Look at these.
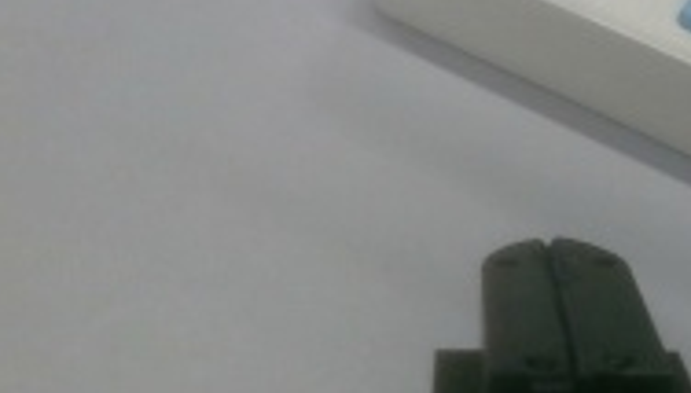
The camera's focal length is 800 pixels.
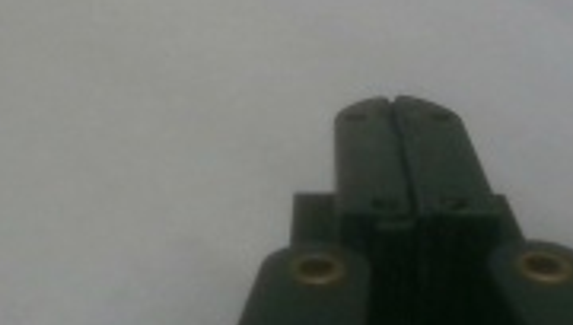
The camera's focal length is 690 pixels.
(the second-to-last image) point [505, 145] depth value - 7.6 in.
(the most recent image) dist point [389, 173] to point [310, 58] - 3.9 in.
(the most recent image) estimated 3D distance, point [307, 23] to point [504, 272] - 5.0 in.
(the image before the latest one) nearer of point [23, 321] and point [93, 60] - Point [23, 321].
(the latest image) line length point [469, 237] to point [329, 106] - 3.9 in.
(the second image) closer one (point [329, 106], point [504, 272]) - Point [504, 272].
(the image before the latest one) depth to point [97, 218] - 7.4 in.
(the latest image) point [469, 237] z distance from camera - 3.1 in.
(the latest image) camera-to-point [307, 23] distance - 7.4 in.
